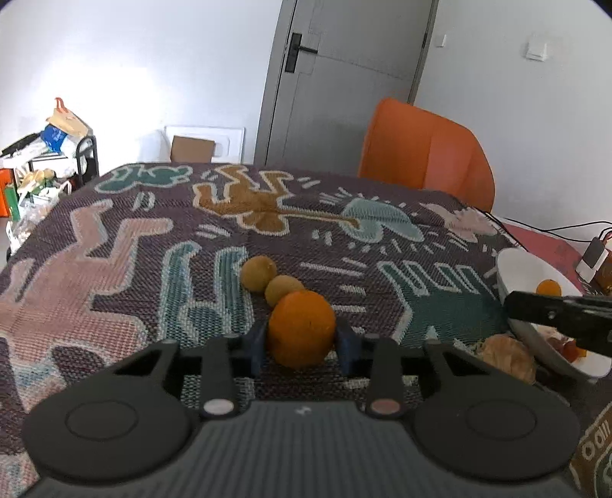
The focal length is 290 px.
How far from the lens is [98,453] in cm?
3.5

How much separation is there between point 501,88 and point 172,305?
1367 mm

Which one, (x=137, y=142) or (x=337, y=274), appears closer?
(x=337, y=274)

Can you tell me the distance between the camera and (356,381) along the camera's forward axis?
16.5cm

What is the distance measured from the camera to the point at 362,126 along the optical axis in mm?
1555

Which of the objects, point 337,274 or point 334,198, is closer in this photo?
point 337,274

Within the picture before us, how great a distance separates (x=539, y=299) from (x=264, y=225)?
0.810ft

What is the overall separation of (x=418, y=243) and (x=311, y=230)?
13.3 centimetres

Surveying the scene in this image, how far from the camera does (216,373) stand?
7.4 cm

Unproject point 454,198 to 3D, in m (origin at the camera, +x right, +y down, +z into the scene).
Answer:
(0.306, -0.116, 0.508)

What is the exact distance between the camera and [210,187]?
33.1 cm

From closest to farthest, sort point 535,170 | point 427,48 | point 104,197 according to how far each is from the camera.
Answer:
1. point 104,197
2. point 535,170
3. point 427,48

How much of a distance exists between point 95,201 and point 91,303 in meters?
0.17

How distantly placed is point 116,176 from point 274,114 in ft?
4.29

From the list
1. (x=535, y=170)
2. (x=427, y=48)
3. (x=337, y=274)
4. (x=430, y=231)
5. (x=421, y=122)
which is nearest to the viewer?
(x=337, y=274)

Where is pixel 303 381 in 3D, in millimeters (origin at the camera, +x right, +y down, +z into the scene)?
(1, 75, 159)

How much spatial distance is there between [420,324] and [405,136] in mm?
623

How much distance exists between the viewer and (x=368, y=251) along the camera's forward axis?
0.29 m

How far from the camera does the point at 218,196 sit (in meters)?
0.32

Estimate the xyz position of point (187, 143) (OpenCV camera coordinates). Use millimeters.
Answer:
(-639, -620, 1397)

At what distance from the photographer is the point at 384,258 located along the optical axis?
28.2cm

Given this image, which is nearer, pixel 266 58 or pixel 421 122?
pixel 421 122

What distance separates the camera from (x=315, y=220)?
31.4cm
